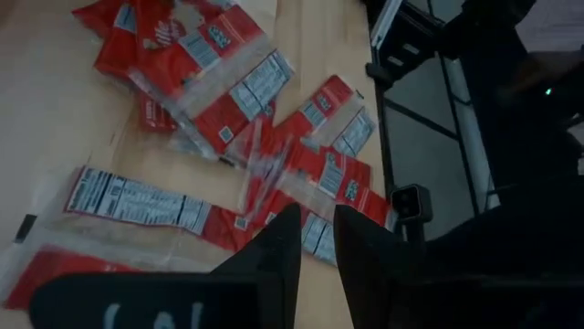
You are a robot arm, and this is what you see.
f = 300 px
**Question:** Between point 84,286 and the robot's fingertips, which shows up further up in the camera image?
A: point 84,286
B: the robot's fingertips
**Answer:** B

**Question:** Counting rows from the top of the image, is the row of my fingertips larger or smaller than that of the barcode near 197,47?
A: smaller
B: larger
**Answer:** B

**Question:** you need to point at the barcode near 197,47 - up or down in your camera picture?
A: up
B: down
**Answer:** A

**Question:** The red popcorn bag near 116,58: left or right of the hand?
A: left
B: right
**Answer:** A

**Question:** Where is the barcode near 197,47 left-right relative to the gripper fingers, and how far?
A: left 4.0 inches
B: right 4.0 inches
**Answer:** A

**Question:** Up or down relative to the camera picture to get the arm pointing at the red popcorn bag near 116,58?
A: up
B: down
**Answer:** A

